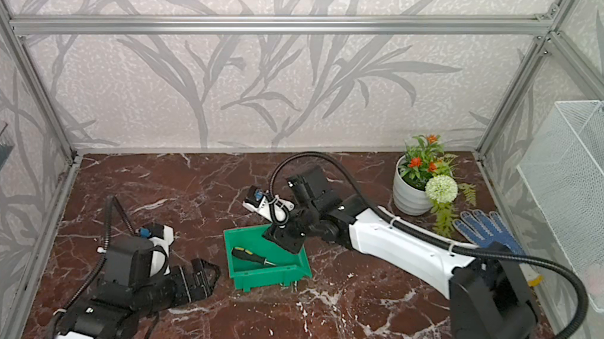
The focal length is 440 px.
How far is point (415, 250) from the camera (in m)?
0.57
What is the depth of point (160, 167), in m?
1.21
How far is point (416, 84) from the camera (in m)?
1.12
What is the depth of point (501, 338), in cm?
50.6
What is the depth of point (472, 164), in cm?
121.9
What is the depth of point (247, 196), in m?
0.80
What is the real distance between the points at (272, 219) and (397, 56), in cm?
55.5
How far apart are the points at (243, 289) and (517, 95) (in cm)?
83.8
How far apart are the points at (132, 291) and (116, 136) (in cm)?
73.3
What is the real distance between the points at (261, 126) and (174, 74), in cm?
27.8
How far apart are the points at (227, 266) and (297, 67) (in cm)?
51.9
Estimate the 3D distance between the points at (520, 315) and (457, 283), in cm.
10.3
